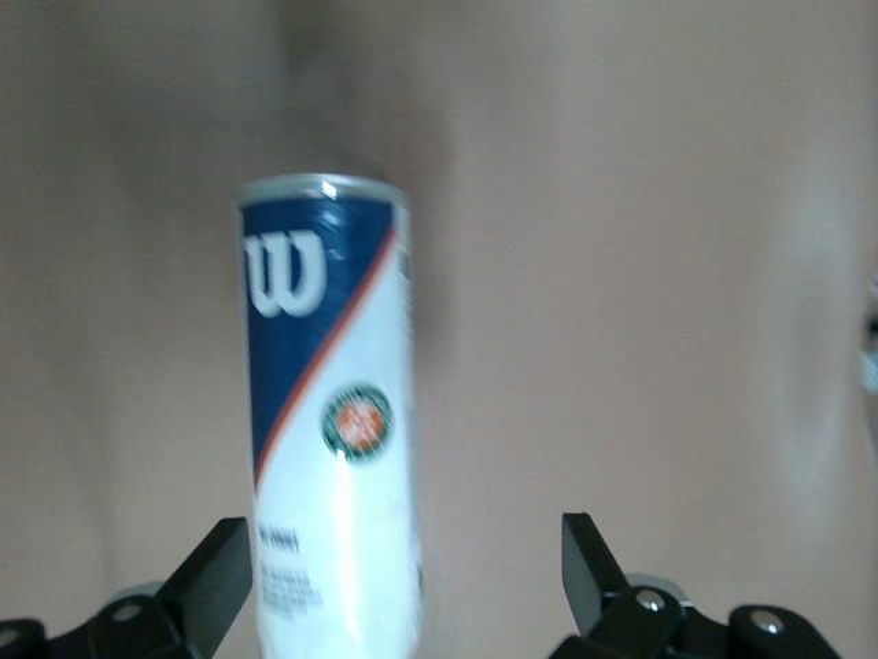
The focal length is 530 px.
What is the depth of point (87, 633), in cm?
9.9
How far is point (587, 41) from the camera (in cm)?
29.6
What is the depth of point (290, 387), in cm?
18.5
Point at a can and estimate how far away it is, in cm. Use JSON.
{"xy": [334, 427], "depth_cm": 18.4}
